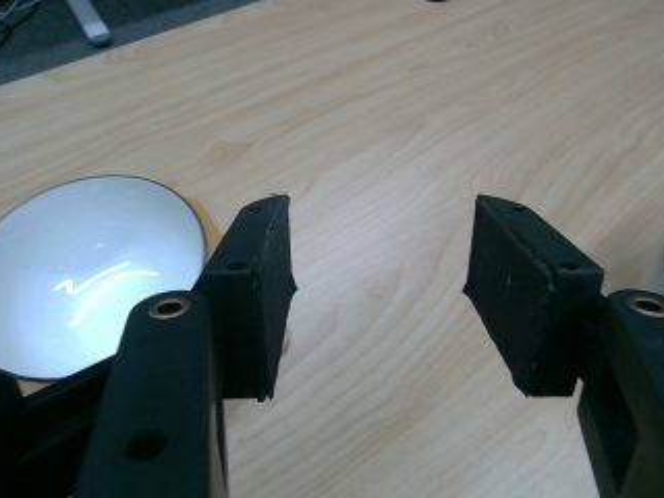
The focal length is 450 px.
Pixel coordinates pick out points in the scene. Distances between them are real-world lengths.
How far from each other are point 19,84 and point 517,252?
47.0 cm

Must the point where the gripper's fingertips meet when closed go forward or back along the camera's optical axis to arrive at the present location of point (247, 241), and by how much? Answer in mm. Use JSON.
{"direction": "back", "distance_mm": 17}

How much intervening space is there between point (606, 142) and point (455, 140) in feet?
0.442

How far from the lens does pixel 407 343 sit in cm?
27.7

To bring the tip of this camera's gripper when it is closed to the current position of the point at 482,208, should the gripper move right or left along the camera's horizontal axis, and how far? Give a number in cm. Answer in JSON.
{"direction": "right", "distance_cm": 2.5}

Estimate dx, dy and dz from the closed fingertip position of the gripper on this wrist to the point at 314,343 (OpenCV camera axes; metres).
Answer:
(-0.021, 0.062, 0.170)

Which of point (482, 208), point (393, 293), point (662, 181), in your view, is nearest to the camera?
point (482, 208)

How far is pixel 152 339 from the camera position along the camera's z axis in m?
0.068

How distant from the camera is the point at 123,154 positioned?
36.4 centimetres

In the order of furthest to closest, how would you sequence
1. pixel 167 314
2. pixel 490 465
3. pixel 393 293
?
pixel 393 293 → pixel 490 465 → pixel 167 314

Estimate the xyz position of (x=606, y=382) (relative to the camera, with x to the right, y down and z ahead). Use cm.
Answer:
(4.5, 2.2, 7.1)

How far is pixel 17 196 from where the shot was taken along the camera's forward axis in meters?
0.340

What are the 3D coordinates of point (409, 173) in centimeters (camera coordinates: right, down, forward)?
(6.2, -6.0, 35.6)

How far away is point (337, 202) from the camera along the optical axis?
0.338 meters

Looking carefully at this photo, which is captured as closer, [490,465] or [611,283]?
[490,465]

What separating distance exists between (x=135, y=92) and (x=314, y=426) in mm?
327

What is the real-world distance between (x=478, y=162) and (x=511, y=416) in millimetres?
200

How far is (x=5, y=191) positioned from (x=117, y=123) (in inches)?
3.83

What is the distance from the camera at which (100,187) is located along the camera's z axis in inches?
10.33

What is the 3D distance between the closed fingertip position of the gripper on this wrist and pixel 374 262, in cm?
20.3

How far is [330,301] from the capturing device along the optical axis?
0.960ft

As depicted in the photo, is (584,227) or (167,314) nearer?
(167,314)

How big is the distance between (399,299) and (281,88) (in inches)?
9.17

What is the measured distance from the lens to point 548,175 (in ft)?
1.168

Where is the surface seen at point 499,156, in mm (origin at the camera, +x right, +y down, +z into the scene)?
(139, -76, 366)

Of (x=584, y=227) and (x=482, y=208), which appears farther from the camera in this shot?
(x=584, y=227)

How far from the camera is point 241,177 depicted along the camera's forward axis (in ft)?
1.154
